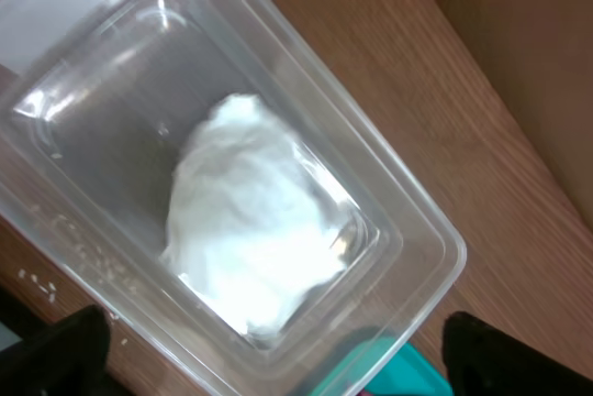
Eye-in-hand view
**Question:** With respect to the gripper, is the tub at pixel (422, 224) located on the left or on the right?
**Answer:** right

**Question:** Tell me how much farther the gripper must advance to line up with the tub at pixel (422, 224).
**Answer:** 6 inches

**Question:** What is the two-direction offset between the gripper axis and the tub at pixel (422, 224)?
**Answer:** 4 inches to the right, 2 inches down

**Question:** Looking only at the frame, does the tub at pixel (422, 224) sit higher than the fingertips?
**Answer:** yes

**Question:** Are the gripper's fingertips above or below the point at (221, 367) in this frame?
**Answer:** above

